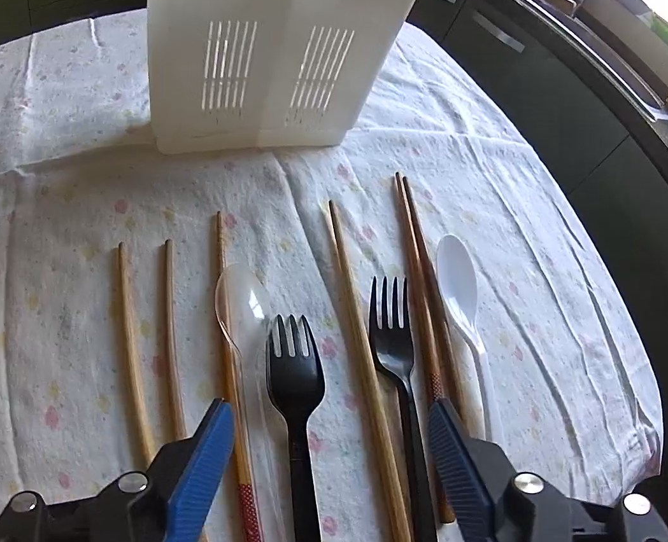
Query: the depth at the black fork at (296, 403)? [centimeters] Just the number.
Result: 17.2
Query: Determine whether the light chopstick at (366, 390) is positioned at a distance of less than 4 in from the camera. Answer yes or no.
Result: no
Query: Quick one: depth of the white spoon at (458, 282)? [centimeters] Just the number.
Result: 23.6
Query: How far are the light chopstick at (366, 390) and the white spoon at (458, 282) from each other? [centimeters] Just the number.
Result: 9.3
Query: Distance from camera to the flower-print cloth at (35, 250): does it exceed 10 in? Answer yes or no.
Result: no
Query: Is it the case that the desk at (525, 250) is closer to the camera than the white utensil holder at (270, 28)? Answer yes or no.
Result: no
